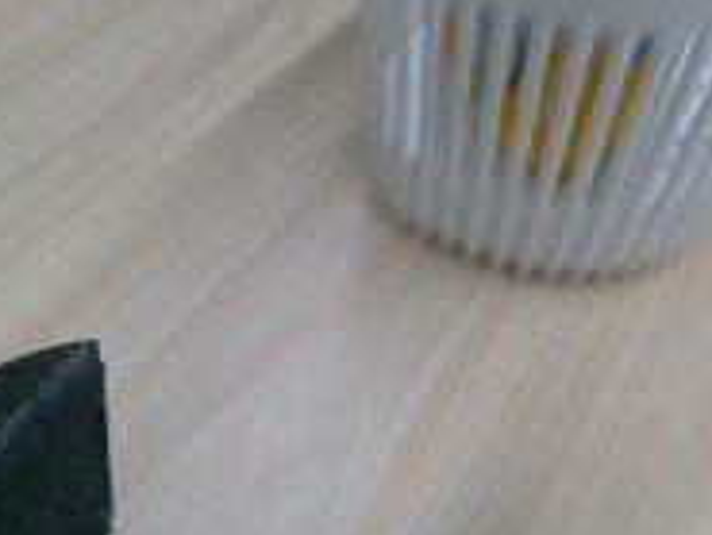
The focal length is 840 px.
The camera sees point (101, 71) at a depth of 30 cm.
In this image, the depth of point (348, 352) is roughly 22 cm.
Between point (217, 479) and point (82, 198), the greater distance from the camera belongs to point (82, 198).
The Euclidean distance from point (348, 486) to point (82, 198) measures 12 cm.
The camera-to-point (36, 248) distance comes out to 24 cm.
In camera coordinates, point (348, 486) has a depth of 19 cm.
